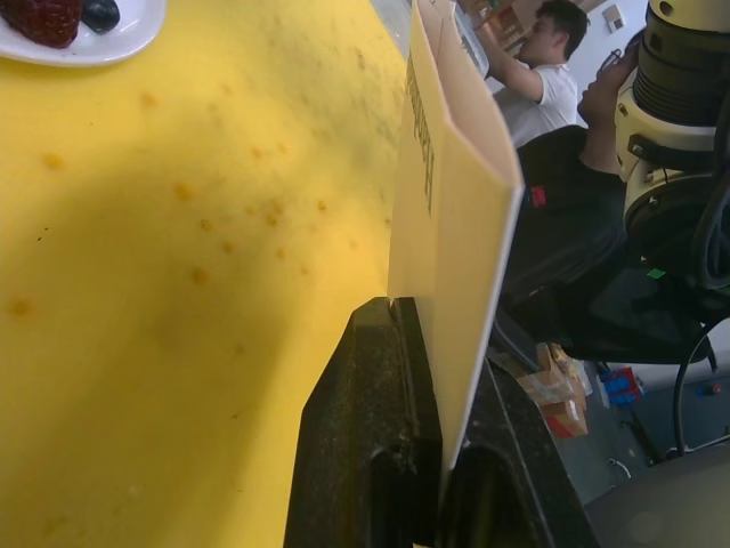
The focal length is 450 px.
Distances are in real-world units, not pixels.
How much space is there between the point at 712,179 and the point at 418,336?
0.193 m

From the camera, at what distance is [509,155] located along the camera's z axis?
0.171ft

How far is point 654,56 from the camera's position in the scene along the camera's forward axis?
0.187m

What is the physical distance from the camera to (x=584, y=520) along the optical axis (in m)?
0.052

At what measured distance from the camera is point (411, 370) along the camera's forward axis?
0.209 ft

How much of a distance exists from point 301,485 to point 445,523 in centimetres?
1.9

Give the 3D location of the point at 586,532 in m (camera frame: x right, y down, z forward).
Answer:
(0.025, 0.030, 0.051)

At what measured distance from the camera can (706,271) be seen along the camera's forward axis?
20.0 centimetres

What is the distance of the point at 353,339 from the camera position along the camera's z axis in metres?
0.075

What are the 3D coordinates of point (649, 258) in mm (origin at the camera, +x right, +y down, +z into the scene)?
(142, -7, 222)

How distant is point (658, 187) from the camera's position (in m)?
0.207

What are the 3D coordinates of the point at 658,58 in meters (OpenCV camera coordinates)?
(0.123, -0.090, 0.186)

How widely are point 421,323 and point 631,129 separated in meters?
0.194

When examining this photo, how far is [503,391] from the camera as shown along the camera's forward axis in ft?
0.211

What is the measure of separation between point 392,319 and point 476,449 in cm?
2.8

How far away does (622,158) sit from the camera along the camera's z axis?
8.72 inches

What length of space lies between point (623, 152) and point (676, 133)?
0.090 ft

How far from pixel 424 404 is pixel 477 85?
45 mm
